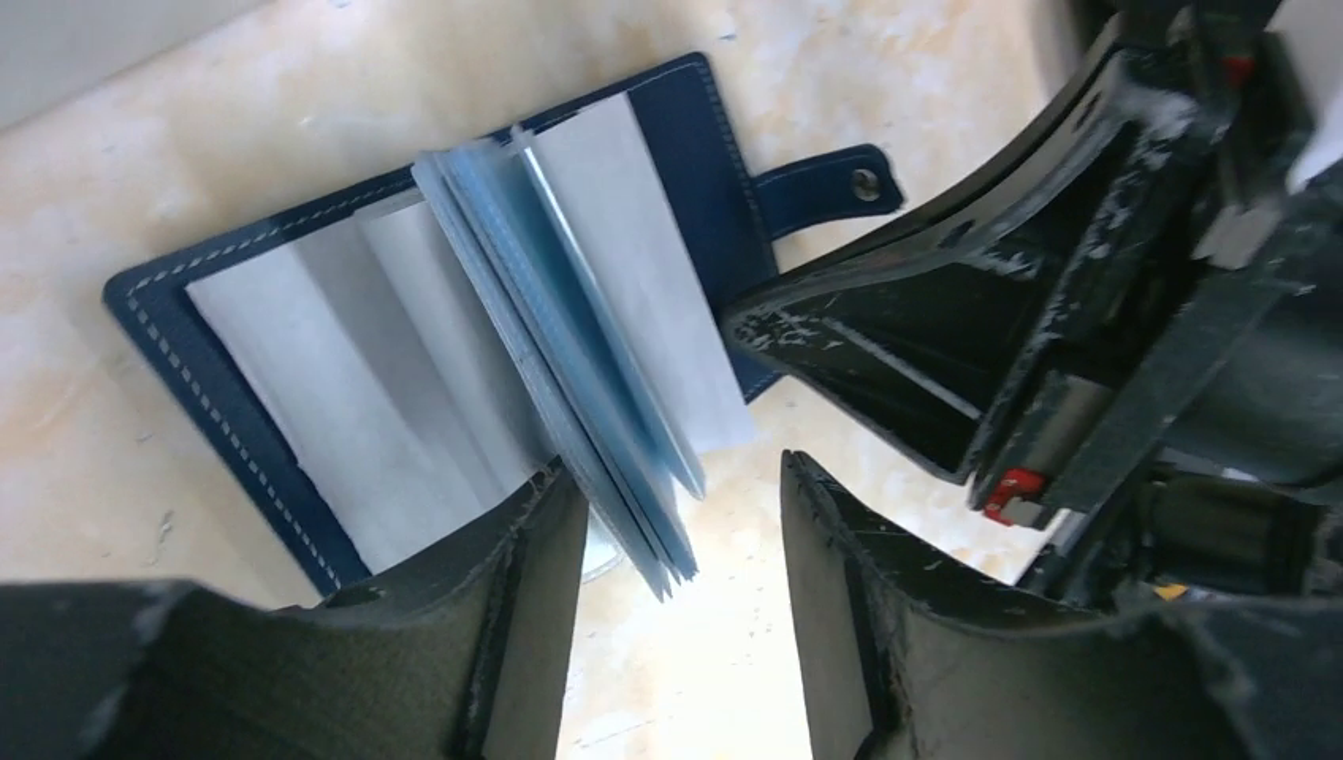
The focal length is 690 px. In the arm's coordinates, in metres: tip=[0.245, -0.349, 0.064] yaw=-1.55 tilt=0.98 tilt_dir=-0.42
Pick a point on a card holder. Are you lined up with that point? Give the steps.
Card holder: at (734, 212)
Going straight down, the gripper lands at: (583, 445)
Offset right in the image ≈ 0.050 m
Offset up in the image ≈ 0.071 m
Image right, in the arm's axes = (cos(yaw), sin(yaw)) = (cos(-1.55), sin(-1.55)) = (0.021, -1.000)
Image up, in the arm's axes = (-sin(yaw), cos(yaw)) = (1.000, 0.021)
Move = offset right * image right + offset up * image up = 0.050 * (0.021, -1.000) + 0.071 * (1.000, 0.021) = (0.072, -0.049) m
Goal = tip + move = (0.245, -0.349) + (0.072, -0.049) = (0.317, -0.398) m
Length of the move = sqrt(0.072^2 + (-0.049)^2) = 0.087 m
Lined up (within 0.02 m)? 0.087 >= 0.02, so no
